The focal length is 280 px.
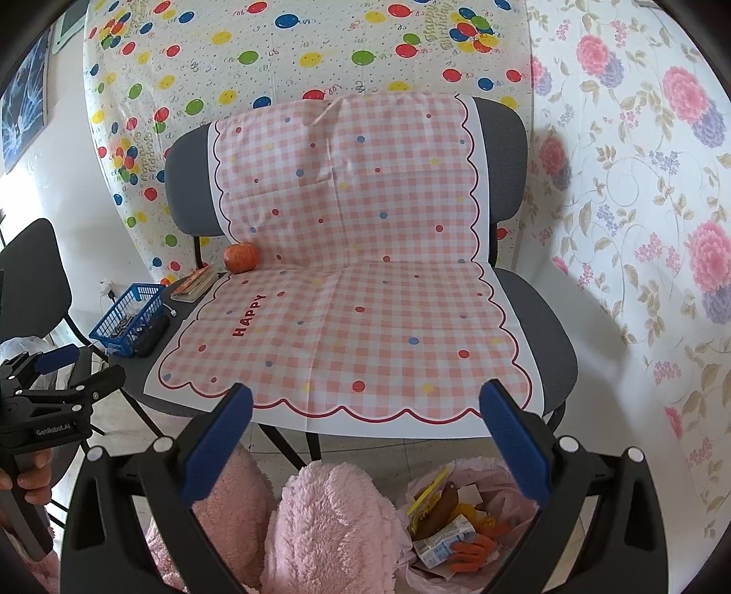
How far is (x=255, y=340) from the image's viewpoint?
1.282 ft

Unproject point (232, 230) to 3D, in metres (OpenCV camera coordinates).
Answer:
(-0.302, -0.178, 0.577)

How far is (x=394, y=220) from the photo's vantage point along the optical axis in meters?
0.543

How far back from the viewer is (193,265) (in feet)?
2.483

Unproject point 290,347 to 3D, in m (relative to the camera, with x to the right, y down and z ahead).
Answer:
(-0.101, 0.054, 0.373)

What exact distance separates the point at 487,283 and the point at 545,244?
35.4 centimetres

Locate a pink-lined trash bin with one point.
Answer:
(475, 516)

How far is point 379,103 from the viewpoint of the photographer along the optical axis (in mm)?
439

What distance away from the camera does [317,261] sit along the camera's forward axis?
603 millimetres

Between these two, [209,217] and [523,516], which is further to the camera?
[209,217]

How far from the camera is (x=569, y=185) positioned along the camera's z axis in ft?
1.646

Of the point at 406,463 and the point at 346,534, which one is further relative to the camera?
the point at 406,463

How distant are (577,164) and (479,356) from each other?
536mm

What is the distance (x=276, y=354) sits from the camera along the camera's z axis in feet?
1.198

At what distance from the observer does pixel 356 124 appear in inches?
17.85

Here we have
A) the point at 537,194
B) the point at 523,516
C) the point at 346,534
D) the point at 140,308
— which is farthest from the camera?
the point at 537,194

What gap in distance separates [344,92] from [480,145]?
33.8 centimetres

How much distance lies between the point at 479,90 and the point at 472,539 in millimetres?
978
